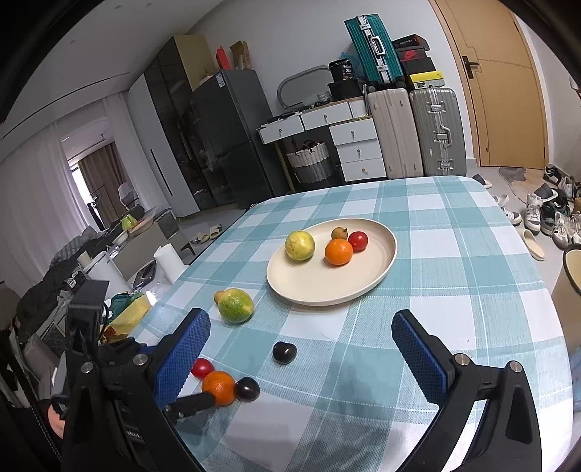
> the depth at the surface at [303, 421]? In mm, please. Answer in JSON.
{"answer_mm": 180}
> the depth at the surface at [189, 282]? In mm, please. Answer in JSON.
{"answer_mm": 483}
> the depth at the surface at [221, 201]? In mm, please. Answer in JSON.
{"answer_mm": 2944}
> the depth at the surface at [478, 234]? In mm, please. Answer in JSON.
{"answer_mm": 325}
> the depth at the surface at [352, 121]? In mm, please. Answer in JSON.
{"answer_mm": 1629}
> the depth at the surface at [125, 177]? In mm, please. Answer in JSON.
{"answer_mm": 3132}
